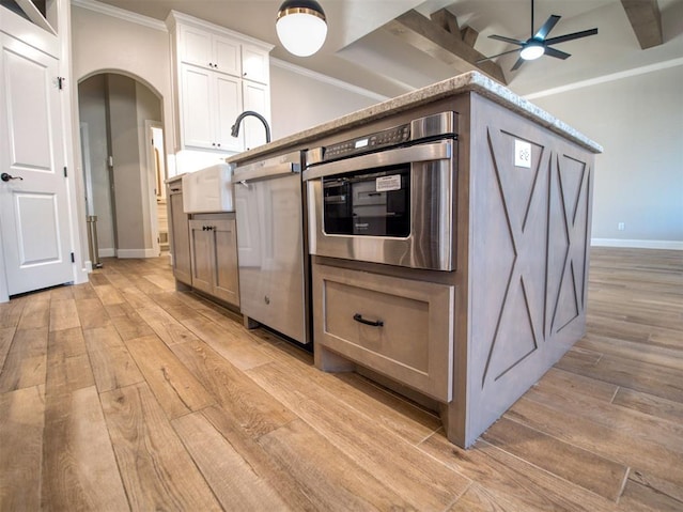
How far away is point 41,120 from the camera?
110 inches

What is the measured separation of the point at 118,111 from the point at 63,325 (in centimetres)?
449

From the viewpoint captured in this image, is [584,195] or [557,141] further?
[584,195]

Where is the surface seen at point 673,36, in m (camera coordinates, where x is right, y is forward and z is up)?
(4.59, 4.56, 3.02)

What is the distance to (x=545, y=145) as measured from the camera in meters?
1.16

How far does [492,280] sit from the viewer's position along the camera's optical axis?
0.92m

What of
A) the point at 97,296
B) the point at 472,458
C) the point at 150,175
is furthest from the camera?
the point at 150,175

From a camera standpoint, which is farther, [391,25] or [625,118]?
[625,118]

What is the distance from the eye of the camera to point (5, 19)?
2.46 metres

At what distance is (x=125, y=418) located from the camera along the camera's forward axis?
1.02 meters

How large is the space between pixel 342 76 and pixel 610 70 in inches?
177

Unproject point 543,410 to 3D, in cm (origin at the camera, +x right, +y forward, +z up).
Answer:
(64, 105, -49)

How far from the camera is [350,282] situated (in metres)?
1.14

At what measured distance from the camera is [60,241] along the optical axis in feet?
9.76

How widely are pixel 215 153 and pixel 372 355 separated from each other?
3617 millimetres

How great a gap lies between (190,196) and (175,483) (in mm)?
1860

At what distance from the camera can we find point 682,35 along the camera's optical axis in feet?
14.9

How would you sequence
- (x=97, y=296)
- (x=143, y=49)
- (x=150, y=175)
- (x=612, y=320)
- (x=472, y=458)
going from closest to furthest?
(x=472, y=458) → (x=612, y=320) → (x=97, y=296) → (x=143, y=49) → (x=150, y=175)

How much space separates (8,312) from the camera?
2193 mm

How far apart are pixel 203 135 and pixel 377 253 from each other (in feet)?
11.6

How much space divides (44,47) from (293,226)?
124 inches

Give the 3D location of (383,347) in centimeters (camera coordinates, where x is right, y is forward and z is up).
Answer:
(13, 105, -29)

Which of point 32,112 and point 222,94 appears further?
point 222,94
